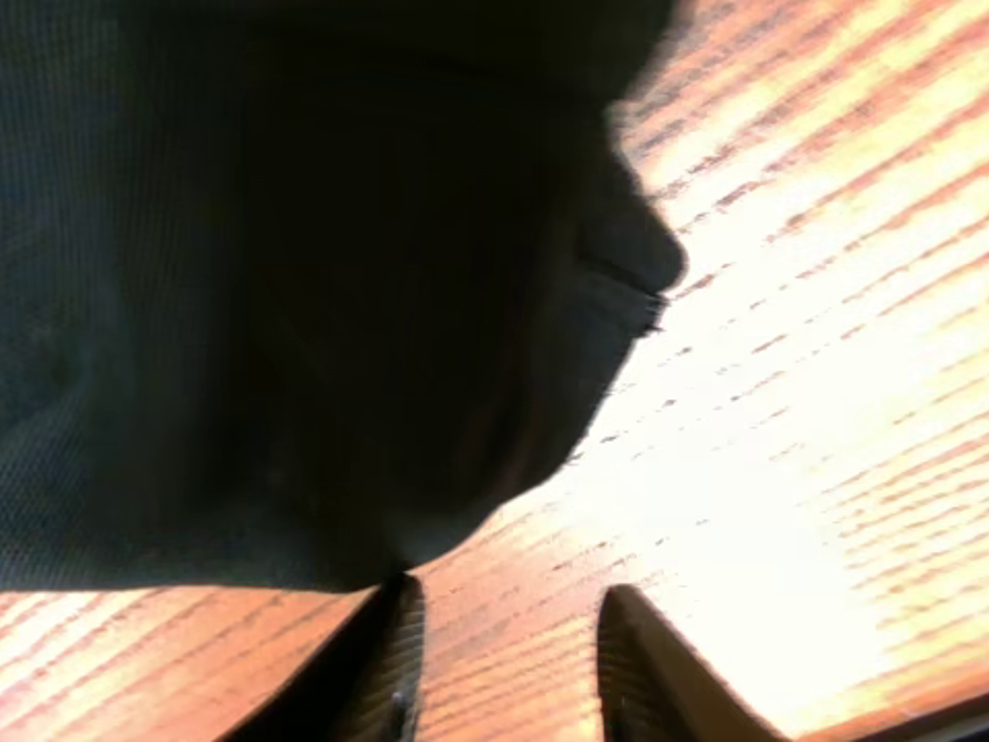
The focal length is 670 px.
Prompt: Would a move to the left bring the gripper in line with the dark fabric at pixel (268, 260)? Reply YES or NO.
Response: YES.

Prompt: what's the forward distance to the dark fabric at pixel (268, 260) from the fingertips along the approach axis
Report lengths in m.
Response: Around 0.010 meters.

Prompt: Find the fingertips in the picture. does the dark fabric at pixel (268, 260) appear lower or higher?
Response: Higher.

